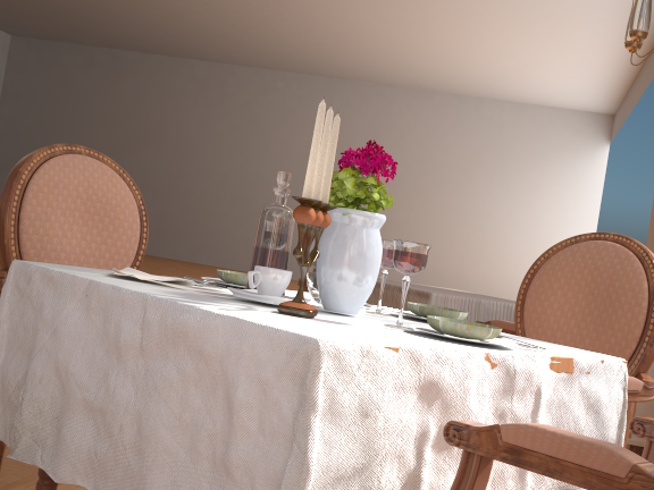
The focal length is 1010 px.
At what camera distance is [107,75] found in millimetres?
20394

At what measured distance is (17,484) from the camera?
2.80 meters

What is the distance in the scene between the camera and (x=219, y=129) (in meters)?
19.9

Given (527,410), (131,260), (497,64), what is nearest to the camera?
(527,410)

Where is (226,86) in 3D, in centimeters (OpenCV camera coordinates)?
(-199, -314, 1991)

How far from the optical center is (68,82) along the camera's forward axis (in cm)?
2055

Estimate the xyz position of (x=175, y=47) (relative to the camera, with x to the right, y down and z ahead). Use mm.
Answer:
(-2859, -3741, 18955)

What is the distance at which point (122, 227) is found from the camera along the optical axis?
2.45 meters

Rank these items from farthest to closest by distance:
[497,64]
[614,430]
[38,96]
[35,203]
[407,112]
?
[38,96], [407,112], [497,64], [35,203], [614,430]

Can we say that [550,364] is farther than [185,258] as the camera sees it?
No

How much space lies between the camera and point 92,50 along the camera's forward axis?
67.2ft

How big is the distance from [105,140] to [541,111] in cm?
865

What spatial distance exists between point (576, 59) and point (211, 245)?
844 centimetres

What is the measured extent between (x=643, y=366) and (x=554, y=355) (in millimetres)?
771

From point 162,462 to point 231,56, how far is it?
710 inches

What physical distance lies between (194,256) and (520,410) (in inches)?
733

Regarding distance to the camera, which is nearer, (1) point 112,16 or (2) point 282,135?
(1) point 112,16

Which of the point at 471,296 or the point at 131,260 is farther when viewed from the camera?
the point at 471,296

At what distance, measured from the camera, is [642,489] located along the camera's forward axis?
3.50ft

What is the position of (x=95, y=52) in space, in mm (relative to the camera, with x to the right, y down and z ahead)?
(-4695, -3915, 20450)

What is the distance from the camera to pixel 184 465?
1.37 m

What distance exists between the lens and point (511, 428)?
3.88 ft

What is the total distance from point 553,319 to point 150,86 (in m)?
18.6
